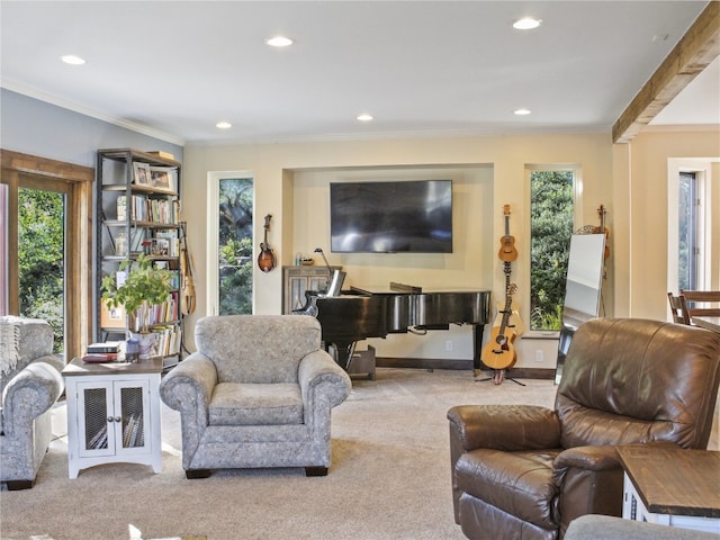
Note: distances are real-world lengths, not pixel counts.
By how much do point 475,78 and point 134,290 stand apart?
2.80 metres

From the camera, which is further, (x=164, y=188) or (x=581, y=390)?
(x=164, y=188)

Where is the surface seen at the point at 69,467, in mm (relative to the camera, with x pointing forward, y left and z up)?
(3621, 1624, -1102)

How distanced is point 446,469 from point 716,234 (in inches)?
184

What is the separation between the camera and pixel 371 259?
7.36m

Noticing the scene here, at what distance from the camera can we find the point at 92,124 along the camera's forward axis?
5.83 m

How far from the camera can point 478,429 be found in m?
2.74

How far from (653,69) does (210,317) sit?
347cm

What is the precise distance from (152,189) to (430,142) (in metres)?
2.87

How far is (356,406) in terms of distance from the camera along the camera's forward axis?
17.6 ft

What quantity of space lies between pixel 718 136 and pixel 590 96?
2.15 m

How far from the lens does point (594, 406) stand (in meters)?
2.82

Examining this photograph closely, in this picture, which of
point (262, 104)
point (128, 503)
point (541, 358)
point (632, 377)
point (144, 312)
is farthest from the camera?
point (541, 358)

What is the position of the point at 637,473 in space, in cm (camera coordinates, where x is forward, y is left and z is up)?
(188, -81, -59)

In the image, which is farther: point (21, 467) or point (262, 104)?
point (262, 104)

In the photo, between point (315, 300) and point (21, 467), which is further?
point (315, 300)

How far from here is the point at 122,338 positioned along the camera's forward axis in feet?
20.2

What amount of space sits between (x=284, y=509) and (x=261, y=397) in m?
0.67

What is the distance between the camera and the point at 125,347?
400 cm

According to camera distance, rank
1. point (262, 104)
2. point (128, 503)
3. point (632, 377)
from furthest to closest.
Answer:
1. point (262, 104)
2. point (128, 503)
3. point (632, 377)

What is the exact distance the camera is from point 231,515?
10.1 ft

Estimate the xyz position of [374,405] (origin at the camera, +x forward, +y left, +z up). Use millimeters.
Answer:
(5426, -118, -1134)

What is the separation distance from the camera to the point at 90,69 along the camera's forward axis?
14.8 ft
